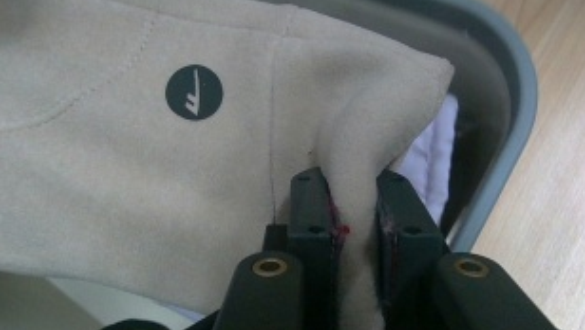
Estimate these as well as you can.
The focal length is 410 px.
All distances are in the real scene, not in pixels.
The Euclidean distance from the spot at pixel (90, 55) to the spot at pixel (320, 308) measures 140 mm.
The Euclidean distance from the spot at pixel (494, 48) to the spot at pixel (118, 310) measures 212 mm.
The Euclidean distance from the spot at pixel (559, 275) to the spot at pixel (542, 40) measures 118 mm.
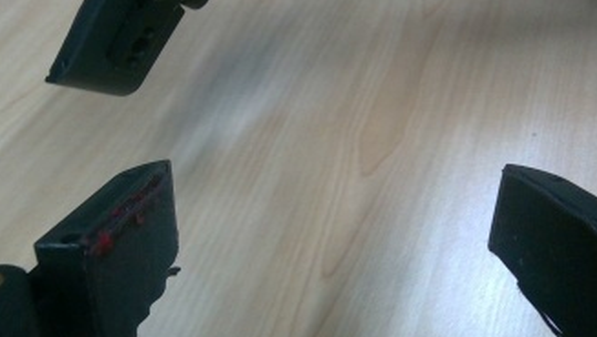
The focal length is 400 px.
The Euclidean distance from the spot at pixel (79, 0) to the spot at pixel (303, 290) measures 269 mm.
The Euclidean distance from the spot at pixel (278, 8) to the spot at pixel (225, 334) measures 214 mm.
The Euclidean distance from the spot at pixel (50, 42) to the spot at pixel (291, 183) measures 203 mm.
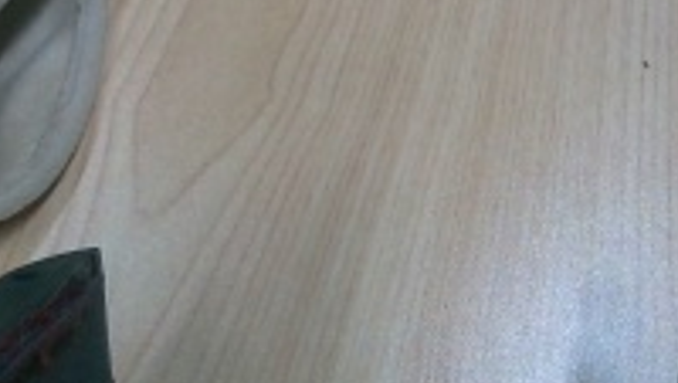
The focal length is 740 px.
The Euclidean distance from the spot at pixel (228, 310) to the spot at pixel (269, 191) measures 24 mm.
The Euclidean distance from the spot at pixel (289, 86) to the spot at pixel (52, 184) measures 47 mm.
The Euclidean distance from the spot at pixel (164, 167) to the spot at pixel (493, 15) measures 75 mm.
